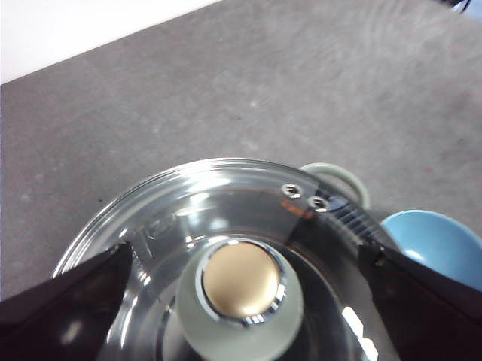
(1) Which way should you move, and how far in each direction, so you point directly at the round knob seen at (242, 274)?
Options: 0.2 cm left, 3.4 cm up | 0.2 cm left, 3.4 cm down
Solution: 0.2 cm left, 3.4 cm down
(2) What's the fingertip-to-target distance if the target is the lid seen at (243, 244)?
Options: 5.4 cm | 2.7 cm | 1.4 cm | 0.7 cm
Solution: 5.4 cm
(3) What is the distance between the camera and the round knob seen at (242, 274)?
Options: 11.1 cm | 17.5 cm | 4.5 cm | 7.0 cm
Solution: 17.5 cm
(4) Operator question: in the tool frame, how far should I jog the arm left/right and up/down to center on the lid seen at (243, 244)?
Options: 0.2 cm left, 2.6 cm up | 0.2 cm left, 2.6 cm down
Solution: 0.2 cm left, 2.6 cm down
